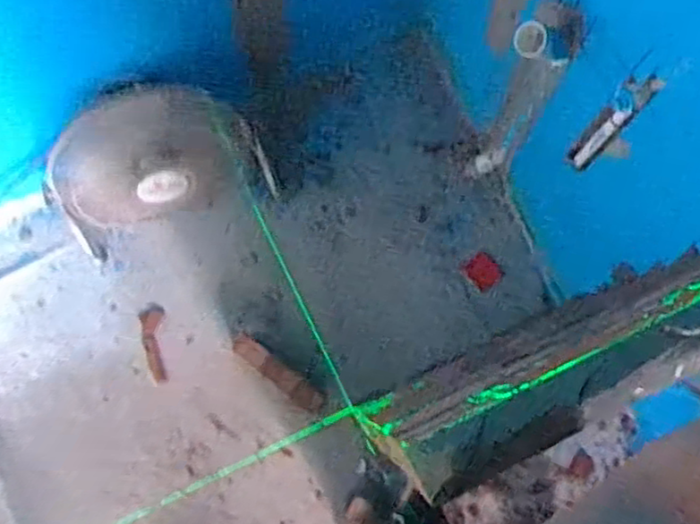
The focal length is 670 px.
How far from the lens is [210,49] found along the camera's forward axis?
1253 millimetres

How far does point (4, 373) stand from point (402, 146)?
95.7 centimetres

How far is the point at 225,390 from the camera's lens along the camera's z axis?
4.600ft

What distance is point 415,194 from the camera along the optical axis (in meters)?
1.520

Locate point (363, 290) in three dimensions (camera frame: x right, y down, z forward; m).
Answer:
(0.030, 0.061, 1.466)

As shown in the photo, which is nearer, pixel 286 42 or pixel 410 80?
pixel 286 42

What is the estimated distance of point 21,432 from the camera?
1.384 meters

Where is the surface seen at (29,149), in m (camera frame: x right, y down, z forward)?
(-0.633, -0.222, 1.328)

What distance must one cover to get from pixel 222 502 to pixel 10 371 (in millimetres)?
504

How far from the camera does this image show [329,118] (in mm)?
1442

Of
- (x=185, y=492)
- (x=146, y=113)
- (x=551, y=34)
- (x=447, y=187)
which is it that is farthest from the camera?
(x=447, y=187)

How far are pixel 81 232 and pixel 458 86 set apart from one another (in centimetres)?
85.2

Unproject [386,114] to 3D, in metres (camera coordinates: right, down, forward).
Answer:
(0.079, -0.324, 1.473)

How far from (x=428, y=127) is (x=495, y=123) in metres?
0.147

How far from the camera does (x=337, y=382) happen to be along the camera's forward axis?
1.431 metres

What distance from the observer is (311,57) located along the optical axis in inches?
53.66

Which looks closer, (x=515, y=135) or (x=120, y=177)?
(x=120, y=177)

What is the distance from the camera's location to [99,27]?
1.131 m

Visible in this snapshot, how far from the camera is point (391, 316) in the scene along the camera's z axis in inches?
57.36

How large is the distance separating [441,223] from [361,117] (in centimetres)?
29.9

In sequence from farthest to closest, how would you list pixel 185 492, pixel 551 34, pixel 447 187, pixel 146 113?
pixel 447 187 → pixel 185 492 → pixel 146 113 → pixel 551 34

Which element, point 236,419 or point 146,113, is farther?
point 236,419

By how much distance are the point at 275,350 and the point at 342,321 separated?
15.5 cm
